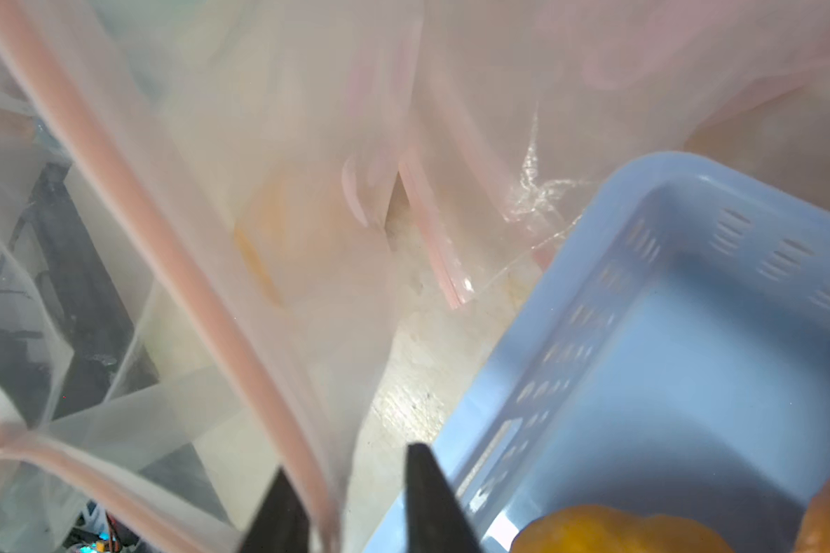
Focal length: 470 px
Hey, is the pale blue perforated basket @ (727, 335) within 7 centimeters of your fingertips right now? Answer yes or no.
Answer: no
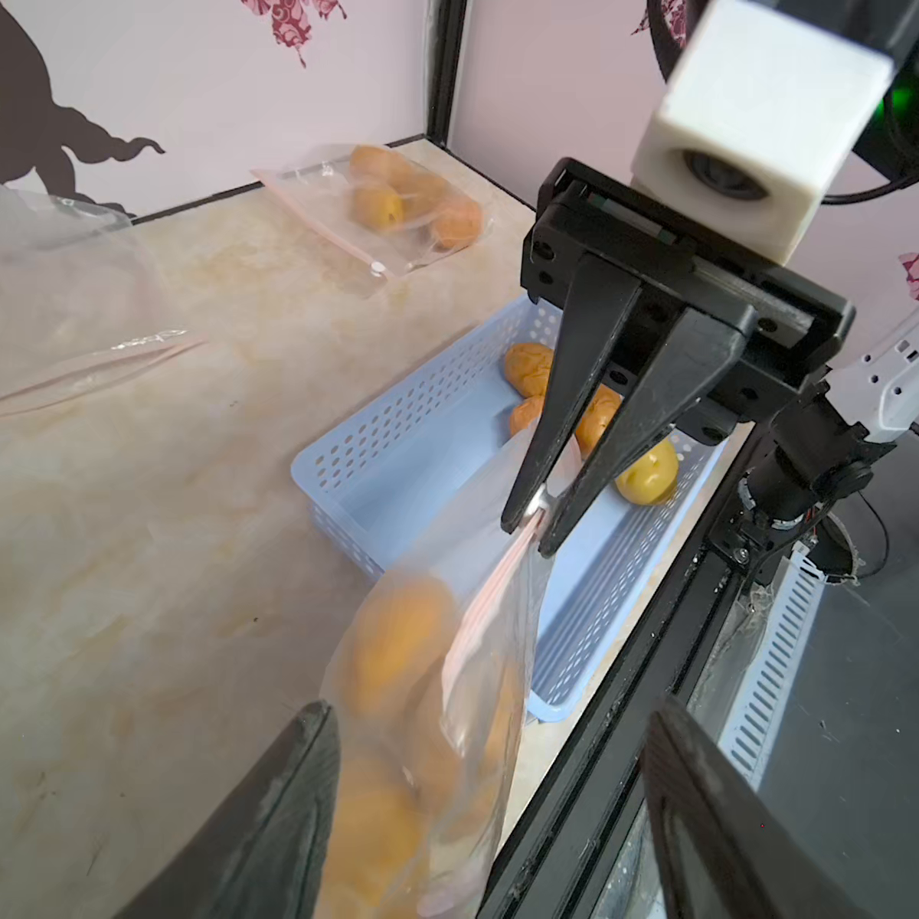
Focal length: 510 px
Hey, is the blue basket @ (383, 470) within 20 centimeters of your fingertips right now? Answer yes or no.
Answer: no
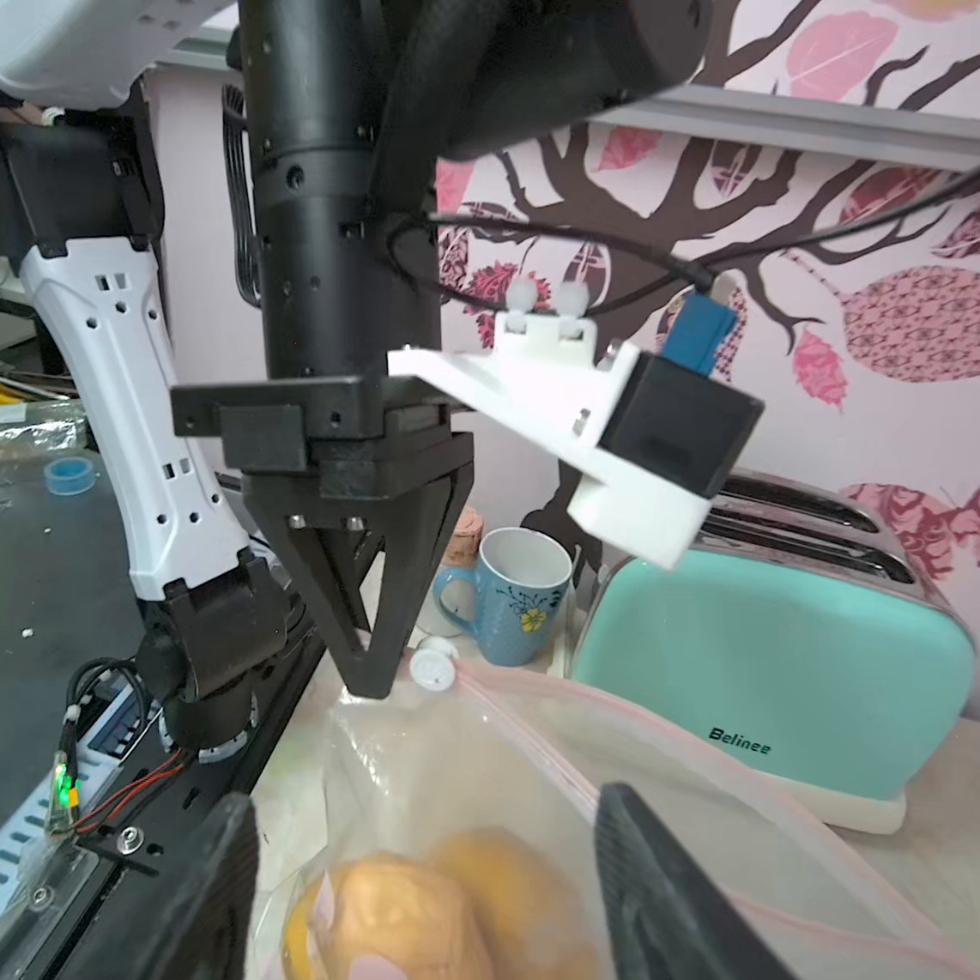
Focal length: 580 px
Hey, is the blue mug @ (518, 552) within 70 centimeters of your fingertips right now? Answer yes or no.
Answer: yes
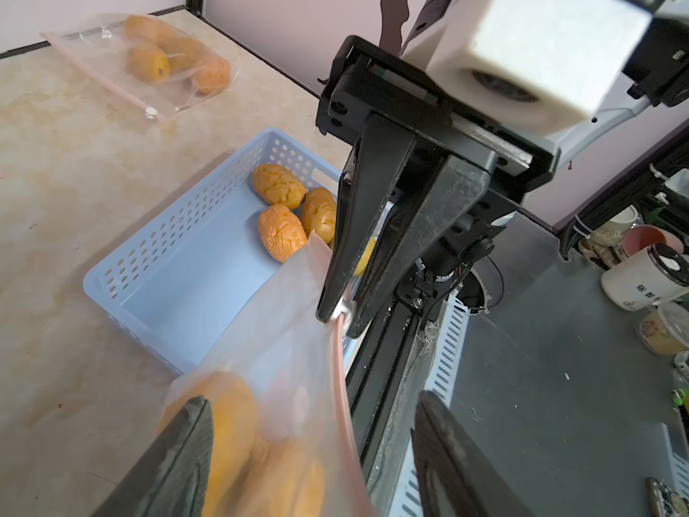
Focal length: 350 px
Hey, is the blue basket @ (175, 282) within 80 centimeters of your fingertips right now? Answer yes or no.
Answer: yes
